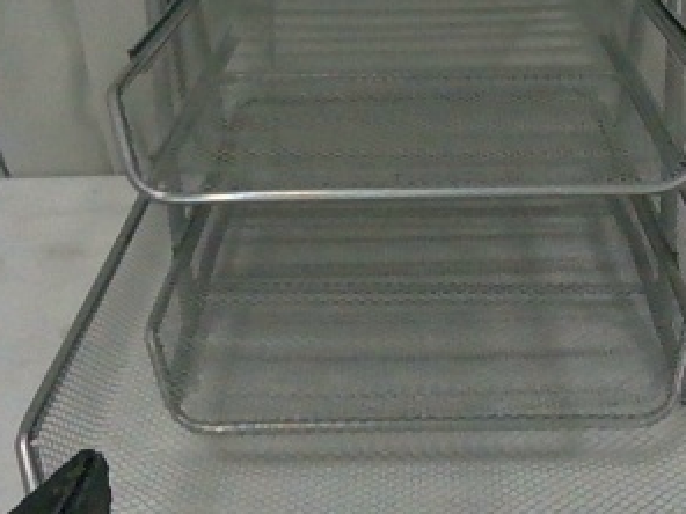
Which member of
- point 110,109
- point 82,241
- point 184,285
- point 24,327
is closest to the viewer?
point 110,109

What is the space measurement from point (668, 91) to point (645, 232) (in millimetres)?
74

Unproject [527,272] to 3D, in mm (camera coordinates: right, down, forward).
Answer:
(120, 10, 597)

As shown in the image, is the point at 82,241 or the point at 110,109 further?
the point at 82,241

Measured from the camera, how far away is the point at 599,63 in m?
0.674

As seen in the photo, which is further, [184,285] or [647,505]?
[184,285]

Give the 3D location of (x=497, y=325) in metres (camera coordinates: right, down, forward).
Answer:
(0.093, 0.041, 0.554)

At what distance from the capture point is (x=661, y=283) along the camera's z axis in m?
0.438

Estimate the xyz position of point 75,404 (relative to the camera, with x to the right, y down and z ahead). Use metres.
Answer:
(-0.102, 0.056, 0.357)

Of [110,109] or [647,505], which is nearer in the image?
[647,505]

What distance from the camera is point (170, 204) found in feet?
1.264

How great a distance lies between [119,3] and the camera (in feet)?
2.114

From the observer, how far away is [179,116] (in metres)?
0.457

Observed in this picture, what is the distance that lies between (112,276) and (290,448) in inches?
5.22

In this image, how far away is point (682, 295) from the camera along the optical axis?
0.388 m

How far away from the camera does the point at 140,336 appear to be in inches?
16.97

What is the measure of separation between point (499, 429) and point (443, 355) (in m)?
0.066

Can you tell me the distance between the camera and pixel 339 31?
0.679 metres

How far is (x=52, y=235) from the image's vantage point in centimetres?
67.2

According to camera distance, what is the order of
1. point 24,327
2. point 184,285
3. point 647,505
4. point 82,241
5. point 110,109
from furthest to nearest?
point 82,241 → point 24,327 → point 184,285 → point 110,109 → point 647,505

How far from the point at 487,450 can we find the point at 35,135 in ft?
1.451

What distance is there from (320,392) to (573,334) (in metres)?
0.155

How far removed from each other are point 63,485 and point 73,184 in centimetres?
67.8
